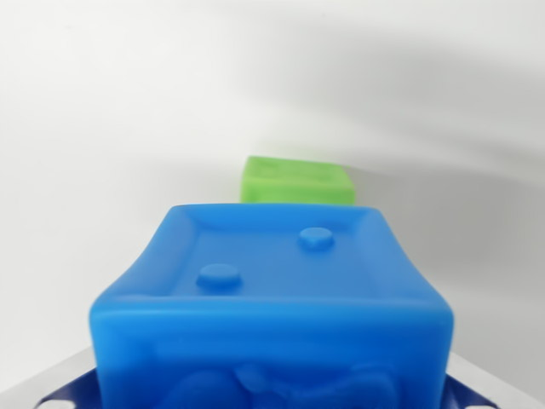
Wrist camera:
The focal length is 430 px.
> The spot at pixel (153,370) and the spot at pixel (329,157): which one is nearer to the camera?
the spot at pixel (153,370)
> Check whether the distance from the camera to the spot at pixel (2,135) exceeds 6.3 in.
yep
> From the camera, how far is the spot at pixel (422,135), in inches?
9.3 in
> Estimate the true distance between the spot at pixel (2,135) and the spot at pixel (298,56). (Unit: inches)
6.6 in
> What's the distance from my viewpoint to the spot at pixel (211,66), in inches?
9.0 in
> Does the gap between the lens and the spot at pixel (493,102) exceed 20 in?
nope
